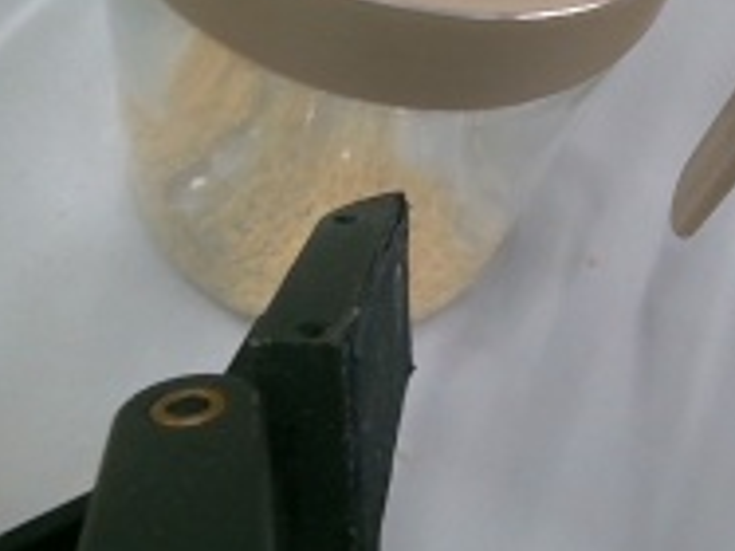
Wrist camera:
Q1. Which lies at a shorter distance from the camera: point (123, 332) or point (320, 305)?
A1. Point (320, 305).

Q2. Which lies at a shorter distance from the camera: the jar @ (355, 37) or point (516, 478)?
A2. The jar @ (355, 37).

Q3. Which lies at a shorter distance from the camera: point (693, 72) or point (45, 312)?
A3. Point (45, 312).

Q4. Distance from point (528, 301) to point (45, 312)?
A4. 0.093 meters.

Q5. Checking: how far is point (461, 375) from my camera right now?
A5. 0.170 meters.

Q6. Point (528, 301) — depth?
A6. 0.179 meters.

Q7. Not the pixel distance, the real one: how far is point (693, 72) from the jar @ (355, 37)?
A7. 0.156 meters.

